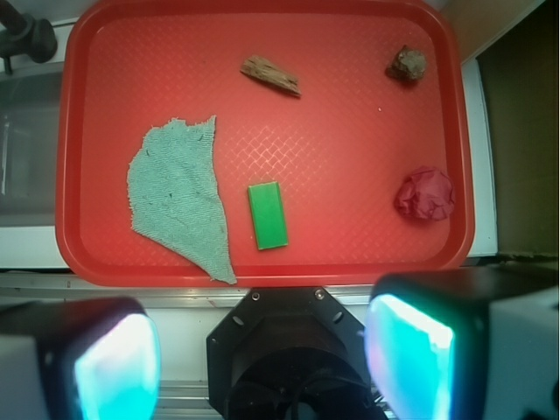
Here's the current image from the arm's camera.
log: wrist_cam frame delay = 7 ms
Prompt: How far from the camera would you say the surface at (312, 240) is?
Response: 11.7 inches.

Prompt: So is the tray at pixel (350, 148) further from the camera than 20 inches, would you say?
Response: No.

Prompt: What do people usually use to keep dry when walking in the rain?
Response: An umbrella or a raincoat

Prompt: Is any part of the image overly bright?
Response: Yes, the glowing areas at the bottom left and bottom right are very bright.

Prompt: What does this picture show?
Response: It shows a red tray with a few small objects spread out on it, seen from above with parts of a gripper at the bottom edge.

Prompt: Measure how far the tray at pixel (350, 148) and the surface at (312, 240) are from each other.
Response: 4.1 inches.

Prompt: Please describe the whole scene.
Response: A red tray with a raised rim holds a few small items: a torn piece of pale green cloth, a bright green block, a brown piece that looks like wood or bark, a small brownish lump and a crumpled reddish-pink ball. Parts of a gripper with glowing, bluish-white ends are at the bottom of the picture. Pale surfaces and a grey area on the left can be seen around the tray.

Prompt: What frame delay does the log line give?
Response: 7 ms

